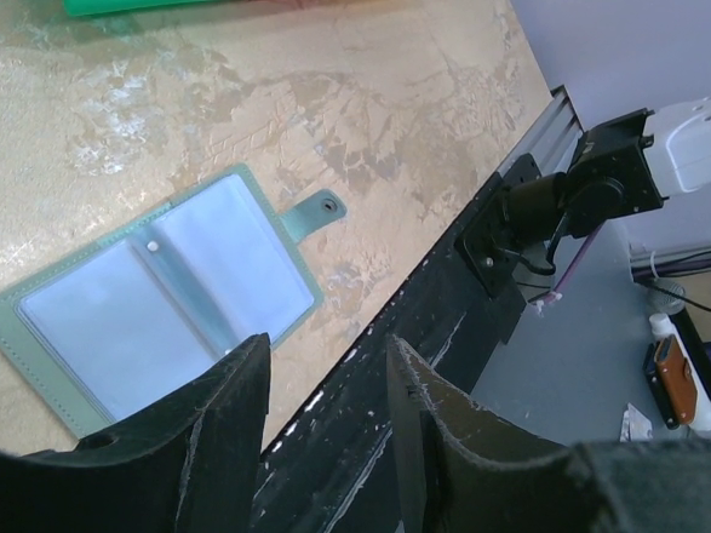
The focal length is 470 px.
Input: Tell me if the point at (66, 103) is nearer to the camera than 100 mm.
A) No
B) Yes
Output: A
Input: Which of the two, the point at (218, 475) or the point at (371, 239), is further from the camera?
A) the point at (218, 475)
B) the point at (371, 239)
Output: B
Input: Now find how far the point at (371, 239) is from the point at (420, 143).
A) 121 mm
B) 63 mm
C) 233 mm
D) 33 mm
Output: A
